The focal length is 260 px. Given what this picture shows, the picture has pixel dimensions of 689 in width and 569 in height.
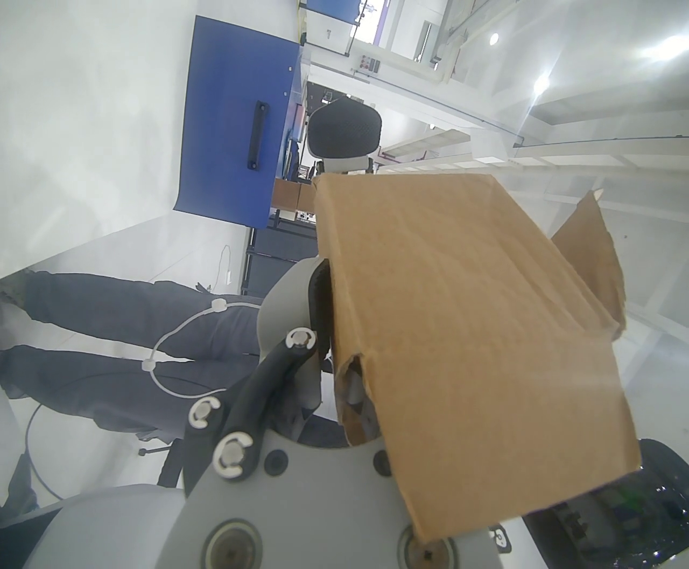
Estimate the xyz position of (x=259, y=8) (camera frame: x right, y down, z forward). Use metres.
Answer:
(-0.769, -2.804, 2.426)

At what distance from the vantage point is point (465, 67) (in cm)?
506.5

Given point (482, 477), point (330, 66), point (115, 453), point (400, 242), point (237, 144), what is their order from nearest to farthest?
point (482, 477), point (400, 242), point (237, 144), point (115, 453), point (330, 66)

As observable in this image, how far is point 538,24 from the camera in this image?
3.68 metres

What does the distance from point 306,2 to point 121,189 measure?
5.47 m

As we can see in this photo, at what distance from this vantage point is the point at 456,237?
9.2 centimetres

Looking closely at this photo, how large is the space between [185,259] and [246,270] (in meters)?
1.84

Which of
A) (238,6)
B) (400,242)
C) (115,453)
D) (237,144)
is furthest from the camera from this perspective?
(238,6)

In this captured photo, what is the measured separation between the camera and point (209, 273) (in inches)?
109.31

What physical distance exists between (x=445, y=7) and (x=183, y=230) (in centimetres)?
642.7

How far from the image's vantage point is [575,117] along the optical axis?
4.03 meters

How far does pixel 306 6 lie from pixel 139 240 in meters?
4.71

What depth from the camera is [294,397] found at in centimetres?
8.2

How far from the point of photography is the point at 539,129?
4506 millimetres

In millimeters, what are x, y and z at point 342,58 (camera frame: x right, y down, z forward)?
(141, -4239, 4659)

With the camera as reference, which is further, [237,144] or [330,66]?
[330,66]

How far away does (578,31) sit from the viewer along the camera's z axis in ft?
10.80

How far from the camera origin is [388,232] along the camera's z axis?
94 mm

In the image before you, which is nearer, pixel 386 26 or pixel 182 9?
pixel 182 9

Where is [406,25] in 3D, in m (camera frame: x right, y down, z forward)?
(1.409, -5.101, 4.750)

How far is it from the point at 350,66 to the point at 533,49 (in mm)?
3143

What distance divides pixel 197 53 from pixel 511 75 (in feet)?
20.44

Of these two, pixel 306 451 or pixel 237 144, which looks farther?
pixel 237 144
